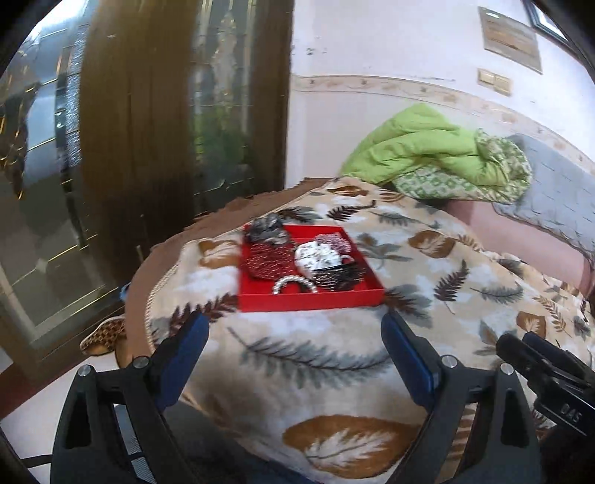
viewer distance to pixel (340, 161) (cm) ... 113
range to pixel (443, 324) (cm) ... 34
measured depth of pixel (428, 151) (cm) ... 67
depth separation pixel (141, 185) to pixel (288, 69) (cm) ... 30
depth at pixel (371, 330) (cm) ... 32
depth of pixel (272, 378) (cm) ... 25
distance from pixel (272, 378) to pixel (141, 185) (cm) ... 75
